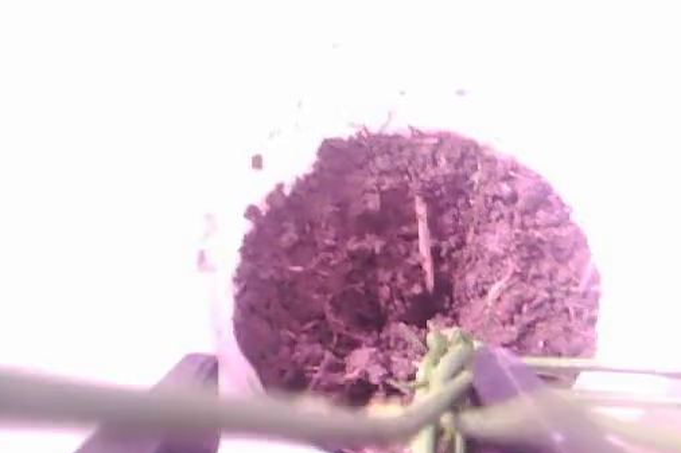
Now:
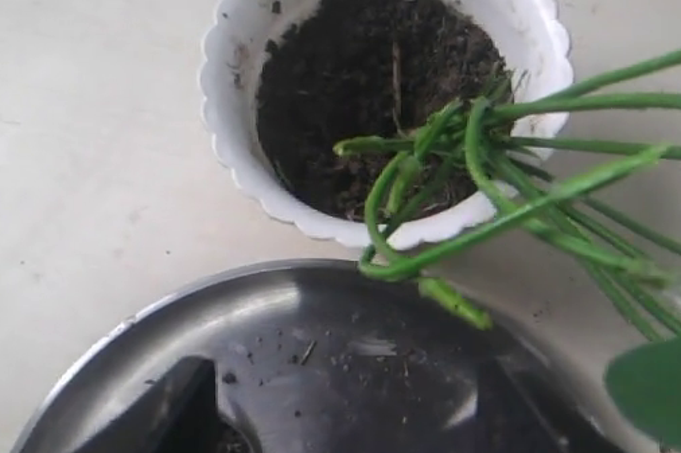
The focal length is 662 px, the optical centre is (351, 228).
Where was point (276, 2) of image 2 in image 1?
[256, 155]
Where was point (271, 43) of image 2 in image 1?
[251, 208]
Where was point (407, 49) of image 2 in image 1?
[434, 202]
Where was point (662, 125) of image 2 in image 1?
out of view
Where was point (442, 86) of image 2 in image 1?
[488, 247]
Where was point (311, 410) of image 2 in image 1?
out of view
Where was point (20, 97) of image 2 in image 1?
out of view
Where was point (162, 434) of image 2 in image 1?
on the gripper
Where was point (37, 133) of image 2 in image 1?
out of view
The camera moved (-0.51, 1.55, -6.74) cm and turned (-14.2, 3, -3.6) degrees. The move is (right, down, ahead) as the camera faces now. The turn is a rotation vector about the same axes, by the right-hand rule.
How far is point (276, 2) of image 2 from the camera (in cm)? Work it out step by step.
Same point in image 1: (256, 155)
Lens distortion: small
Corrected for the turn = (256, 155) rotated by (14.2, -3, 3.6) degrees = (224, -28)
Shift in x = 224 - 276 = -52 px
Pixels from centre = 224 - 351 = -127 px
Depth = (focal length · move right - pixels from centre · move ahead) / shift = (662 · (-0.51) - (-127) · (-6.74)) / (-52) = (-337.62 - 855.98) / (-52) = -1193.6 / (-52) = 23.0 cm
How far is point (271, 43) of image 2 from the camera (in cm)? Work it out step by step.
Same point in image 1: (251, 208)
Lens distortion: small
Corrected for the turn = (251, 208) rotated by (14.2, -3, 3.6) degrees = (217, 30)
Shift in x = 217 - 271 = -54 px
Pixels from centre = 217 - 351 = -134 px
Depth = (focal length · move right - pixels from centre · move ahead) / shift = (662 · (-0.51) - (-134) · (-6.74)) / (-54) = (-337.62 - 903.16) / (-54) = -1240.78 / (-54) = 23.0 cm
